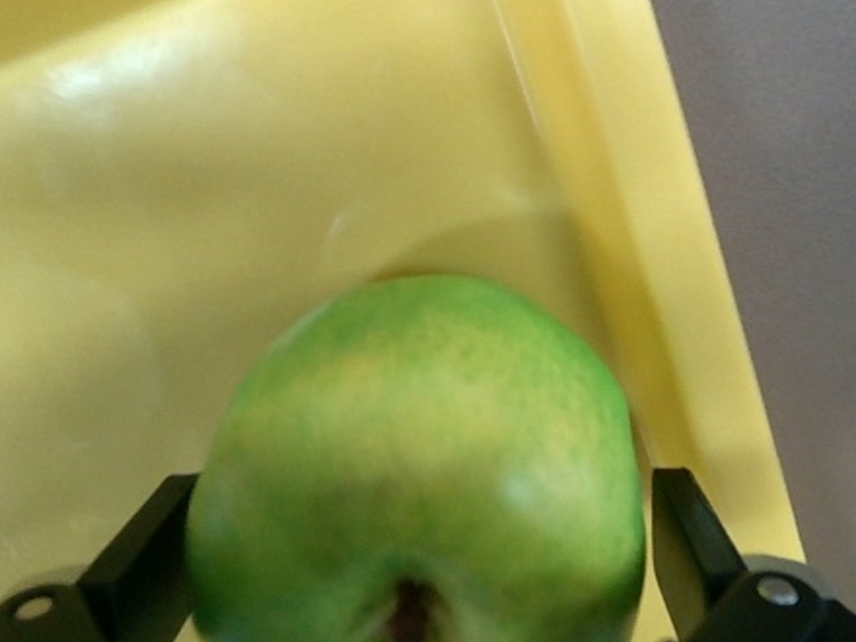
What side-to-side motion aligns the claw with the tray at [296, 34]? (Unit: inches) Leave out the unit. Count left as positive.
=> 1.0
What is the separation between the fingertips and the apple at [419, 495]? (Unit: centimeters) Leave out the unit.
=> 6.3
